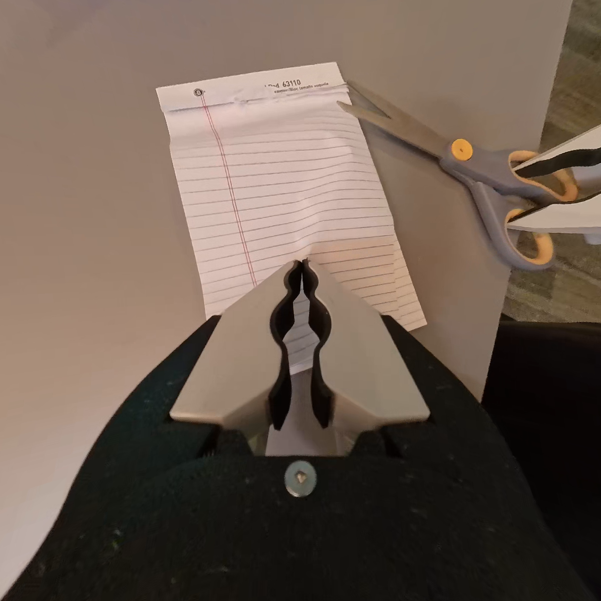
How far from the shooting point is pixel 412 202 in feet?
0.650

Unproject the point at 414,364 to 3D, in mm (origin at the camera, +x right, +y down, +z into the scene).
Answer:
(33, 19, 78)

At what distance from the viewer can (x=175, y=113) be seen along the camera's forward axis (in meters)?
0.177

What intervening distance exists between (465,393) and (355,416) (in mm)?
30

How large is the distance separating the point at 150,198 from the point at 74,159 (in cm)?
5.0

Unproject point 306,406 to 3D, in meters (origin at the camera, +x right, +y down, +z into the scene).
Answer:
(0.004, 0.068, 0.175)

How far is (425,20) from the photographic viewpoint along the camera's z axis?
0.213 metres

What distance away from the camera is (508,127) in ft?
0.708

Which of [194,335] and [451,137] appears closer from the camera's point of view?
[194,335]

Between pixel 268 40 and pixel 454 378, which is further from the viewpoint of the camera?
pixel 268 40

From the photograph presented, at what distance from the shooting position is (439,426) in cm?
6.3

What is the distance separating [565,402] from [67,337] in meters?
0.335

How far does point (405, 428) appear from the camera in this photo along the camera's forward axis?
6.3 cm

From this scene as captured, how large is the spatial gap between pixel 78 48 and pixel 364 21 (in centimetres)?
20.3

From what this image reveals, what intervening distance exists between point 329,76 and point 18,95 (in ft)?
0.659

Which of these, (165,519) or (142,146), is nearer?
(165,519)

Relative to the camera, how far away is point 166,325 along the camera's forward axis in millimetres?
167

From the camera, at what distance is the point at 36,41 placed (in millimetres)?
170

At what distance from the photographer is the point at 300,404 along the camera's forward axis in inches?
6.85

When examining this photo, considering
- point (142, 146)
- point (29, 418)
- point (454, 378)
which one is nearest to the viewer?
point (454, 378)

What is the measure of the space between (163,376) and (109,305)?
11.8 cm

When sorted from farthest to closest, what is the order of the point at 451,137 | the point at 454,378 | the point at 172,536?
the point at 451,137
the point at 454,378
the point at 172,536

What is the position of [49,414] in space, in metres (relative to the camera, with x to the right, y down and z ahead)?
(-0.140, 0.063, 0.154)
